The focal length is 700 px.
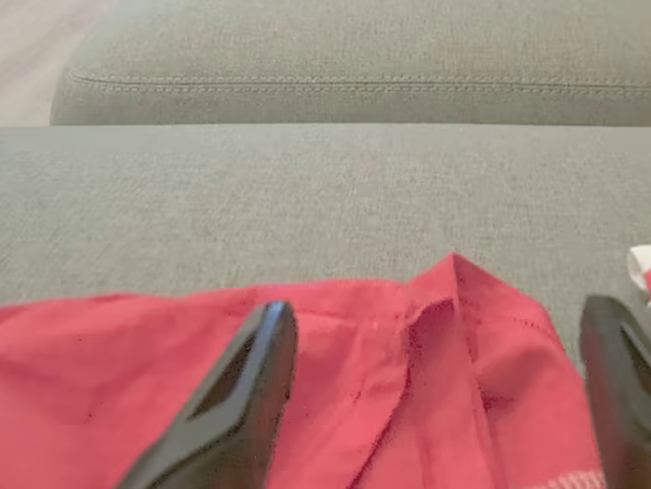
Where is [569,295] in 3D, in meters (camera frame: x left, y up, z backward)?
(-0.086, -0.018, -0.238)

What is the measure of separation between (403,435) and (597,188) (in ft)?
0.58

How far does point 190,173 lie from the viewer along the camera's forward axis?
1.103ft

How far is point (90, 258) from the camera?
0.28m

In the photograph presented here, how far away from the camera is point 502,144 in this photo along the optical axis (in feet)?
1.14

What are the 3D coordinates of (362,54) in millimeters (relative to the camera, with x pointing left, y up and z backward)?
(-28, 139, -521)

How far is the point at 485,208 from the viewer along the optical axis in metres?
0.29

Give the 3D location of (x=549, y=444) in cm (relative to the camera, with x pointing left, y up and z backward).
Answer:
(-5.7, -5.2, -17.4)

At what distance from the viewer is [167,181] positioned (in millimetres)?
330

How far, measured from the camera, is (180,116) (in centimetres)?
53.8

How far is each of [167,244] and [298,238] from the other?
51 mm

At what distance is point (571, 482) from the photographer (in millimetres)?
163

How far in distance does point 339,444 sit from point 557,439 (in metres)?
0.06

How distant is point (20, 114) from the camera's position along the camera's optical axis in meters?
1.30

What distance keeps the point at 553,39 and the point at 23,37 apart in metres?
1.38

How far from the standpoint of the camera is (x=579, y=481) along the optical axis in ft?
0.53

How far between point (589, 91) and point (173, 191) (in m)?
0.31
